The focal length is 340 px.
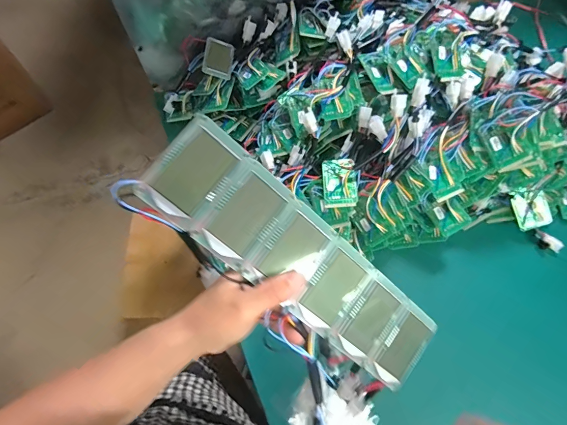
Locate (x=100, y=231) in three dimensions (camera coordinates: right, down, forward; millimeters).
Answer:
(-774, 78, 1433)

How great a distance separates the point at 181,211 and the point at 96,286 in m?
1.422

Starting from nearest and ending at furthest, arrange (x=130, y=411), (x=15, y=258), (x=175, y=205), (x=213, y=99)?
(x=175, y=205) < (x=130, y=411) < (x=213, y=99) < (x=15, y=258)

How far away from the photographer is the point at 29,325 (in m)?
1.358

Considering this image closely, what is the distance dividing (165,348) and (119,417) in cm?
7.2

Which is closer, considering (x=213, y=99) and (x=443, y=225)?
(x=443, y=225)

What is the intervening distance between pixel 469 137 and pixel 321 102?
229 millimetres

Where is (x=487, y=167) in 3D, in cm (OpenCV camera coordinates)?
(30.5, -6.7, 50.7)

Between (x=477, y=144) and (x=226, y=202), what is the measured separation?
429 mm

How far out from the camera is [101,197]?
4.692 feet

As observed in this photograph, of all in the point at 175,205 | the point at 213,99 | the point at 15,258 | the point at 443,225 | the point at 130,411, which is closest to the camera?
the point at 175,205

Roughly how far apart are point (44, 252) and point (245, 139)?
1234 millimetres

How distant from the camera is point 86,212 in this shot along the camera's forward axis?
1411 millimetres

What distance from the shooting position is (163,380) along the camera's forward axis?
0.889ft

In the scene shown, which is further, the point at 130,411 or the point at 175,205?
the point at 130,411

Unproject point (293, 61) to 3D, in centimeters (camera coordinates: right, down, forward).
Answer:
(1.7, -25.3, 56.8)

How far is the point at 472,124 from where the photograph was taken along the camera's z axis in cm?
51.3

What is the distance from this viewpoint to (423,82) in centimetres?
49.9

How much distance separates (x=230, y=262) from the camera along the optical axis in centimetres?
26.0

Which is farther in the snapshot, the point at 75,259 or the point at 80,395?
the point at 75,259

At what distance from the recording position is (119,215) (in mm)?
1462

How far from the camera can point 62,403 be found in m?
0.255

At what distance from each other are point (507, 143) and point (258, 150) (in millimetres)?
379
